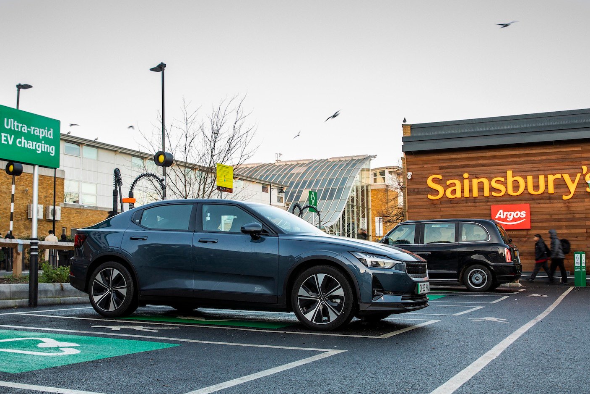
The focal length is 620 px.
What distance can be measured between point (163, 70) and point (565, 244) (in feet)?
48.3

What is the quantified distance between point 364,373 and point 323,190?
63.6 metres

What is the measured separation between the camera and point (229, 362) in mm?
5335

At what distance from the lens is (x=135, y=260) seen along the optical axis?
8.32 meters

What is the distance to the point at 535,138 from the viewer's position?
77.0 ft

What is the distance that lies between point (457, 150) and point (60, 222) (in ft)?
93.6

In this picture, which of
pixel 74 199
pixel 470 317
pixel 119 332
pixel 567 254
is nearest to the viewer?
pixel 119 332

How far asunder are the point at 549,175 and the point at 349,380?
20.9 meters

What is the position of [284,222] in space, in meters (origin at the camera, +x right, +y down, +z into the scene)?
(-0.14, 0.33, 8.10)

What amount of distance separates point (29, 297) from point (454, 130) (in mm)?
18828

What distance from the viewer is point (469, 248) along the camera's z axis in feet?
51.3

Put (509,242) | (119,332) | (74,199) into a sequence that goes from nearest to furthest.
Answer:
(119,332) → (509,242) → (74,199)

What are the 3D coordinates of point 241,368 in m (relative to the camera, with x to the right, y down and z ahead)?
(-0.44, 1.39, 5.07)

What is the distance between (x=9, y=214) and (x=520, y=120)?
31.9 metres

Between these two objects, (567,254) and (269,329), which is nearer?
(269,329)

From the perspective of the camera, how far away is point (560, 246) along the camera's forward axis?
19048 mm

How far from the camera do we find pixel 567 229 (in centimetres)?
2287

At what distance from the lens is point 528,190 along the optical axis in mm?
23608

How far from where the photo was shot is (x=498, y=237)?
1552cm

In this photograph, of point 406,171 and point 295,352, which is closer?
point 295,352

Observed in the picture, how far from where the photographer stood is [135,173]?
166 feet

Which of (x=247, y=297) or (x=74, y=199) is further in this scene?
(x=74, y=199)

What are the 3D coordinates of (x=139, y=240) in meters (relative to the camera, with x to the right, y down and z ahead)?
(-2.13, 0.60, 8.41)
